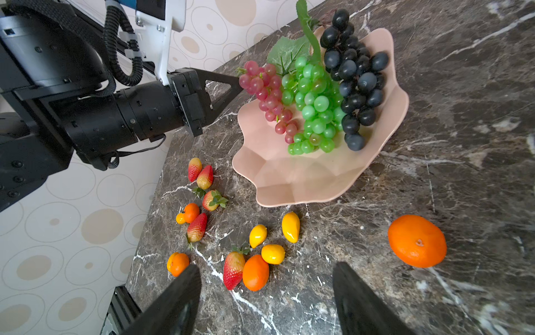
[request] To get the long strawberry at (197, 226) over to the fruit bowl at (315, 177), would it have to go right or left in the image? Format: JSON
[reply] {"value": "right"}
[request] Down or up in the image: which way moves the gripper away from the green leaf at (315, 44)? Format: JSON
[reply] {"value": "down"}
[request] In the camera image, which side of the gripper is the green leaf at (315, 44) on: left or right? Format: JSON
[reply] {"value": "right"}
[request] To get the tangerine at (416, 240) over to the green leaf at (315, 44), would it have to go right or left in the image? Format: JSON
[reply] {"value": "left"}
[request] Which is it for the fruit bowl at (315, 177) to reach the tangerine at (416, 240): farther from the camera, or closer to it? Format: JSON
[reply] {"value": "closer"}
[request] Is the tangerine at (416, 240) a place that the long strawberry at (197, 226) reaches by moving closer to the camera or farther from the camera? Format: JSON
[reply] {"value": "closer"}
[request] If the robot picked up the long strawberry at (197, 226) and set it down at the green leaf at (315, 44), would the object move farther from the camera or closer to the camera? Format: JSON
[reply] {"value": "closer"}
